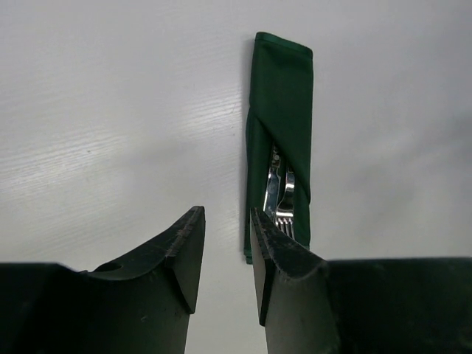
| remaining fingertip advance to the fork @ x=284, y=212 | 0.109 m |
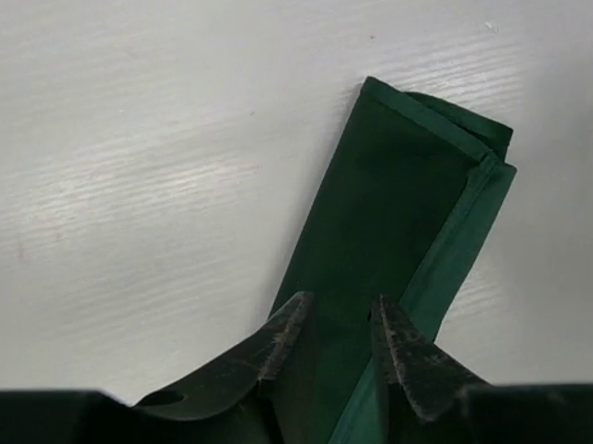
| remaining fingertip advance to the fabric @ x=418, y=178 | 0.095 m |
